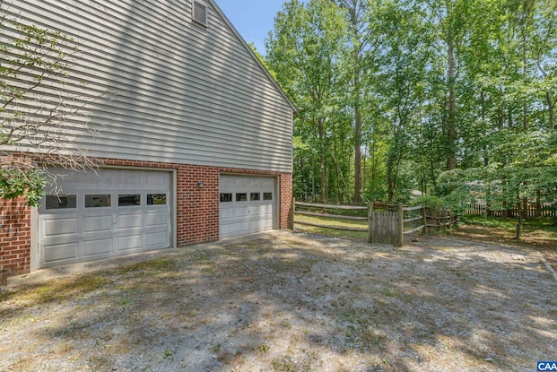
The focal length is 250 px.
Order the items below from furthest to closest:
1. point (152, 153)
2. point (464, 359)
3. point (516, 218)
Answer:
point (516, 218), point (152, 153), point (464, 359)

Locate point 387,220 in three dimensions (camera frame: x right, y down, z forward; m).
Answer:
(3.36, 1.05, 7.82)

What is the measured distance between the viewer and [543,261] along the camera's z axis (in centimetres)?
639

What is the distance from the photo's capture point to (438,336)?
3.02 m

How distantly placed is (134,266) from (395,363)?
17.1 ft

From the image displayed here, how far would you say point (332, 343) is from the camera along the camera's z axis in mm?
2859

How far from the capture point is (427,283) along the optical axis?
4.77m

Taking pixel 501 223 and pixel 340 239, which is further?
pixel 501 223

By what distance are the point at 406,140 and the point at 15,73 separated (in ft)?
54.6

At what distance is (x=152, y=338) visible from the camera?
9.62 ft

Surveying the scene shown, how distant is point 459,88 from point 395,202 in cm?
789

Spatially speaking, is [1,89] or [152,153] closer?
[1,89]

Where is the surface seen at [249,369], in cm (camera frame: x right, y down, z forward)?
(-27, 175, 243)

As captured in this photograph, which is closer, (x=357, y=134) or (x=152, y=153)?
(x=152, y=153)

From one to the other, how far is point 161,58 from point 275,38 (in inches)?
693

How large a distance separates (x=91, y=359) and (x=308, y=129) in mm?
21248

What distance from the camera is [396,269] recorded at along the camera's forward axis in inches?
219

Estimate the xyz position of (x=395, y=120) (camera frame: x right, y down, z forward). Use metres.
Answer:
(7.69, -4.32, 16.63)

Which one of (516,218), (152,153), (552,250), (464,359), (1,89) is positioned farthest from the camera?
(516,218)

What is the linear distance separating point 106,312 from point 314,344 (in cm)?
286

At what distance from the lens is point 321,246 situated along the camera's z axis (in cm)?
761

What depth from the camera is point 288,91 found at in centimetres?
2106

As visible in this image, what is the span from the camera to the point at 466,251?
24.0 feet
